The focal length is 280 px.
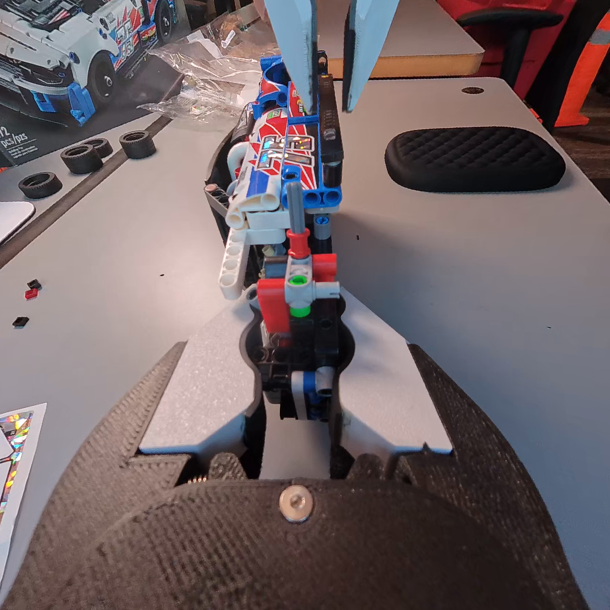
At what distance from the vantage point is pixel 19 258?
273 mm

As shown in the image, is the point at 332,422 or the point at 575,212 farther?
the point at 575,212

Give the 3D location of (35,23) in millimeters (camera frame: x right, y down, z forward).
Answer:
(-356, -369, 369)

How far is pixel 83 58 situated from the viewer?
0.419 metres

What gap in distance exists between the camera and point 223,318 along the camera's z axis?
0.344 ft

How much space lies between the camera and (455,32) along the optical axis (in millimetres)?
657

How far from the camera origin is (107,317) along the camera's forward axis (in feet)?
0.725

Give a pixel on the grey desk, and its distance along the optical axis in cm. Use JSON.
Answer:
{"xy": [433, 268], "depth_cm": 24.1}

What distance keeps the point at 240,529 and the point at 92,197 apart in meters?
0.424

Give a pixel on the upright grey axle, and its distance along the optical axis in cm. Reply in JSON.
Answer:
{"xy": [295, 208], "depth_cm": 8.7}

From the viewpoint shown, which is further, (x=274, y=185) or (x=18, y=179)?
(x=18, y=179)

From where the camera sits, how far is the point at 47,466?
0.501 feet

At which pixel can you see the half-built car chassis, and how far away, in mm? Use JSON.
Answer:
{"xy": [290, 154], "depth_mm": 113}

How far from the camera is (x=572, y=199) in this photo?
11.57 inches

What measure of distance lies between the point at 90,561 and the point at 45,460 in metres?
0.171

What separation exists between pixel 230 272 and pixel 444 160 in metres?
0.322

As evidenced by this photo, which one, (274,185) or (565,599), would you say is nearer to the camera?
(565,599)

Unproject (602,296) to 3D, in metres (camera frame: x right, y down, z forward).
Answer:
(0.223, -0.006, 0.215)

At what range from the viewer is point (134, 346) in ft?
0.666

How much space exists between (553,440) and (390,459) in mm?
153
